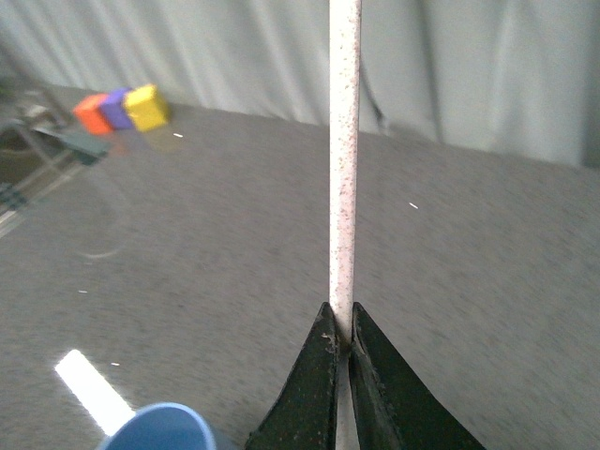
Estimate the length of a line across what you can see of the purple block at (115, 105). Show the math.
Actual size: about 7.8 cm
Opposite edges: (114, 91), (117, 128)
Size in pixels = sqrt((117 - 114)^2 + (128 - 91)^2) = 37 px
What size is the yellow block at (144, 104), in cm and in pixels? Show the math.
Actual size: about 8.4 cm
Opposite edges: (138, 88), (154, 128)
Size in pixels = sqrt((154 - 138)^2 + (128 - 88)^2) = 43 px
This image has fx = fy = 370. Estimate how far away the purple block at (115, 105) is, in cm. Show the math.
Depth = focal length * actual size / size in pixels = 370 * 7.8 / 37 = 78.0 cm
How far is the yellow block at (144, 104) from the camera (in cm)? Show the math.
Depth = focal length * actual size / size in pixels = 370 * 8.4 / 43 = 72.3 cm
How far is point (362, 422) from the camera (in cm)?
7.9
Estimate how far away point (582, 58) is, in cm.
33.1
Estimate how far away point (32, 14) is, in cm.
95.0
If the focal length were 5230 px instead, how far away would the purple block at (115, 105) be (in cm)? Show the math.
Depth = focal length * actual size / size in pixels = 5230 * 7.8 / 37 = 1102.5 cm
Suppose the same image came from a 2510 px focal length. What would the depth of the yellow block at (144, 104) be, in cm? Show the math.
Depth = focal length * actual size / size in pixels = 2510 * 8.4 / 43 = 490.3 cm
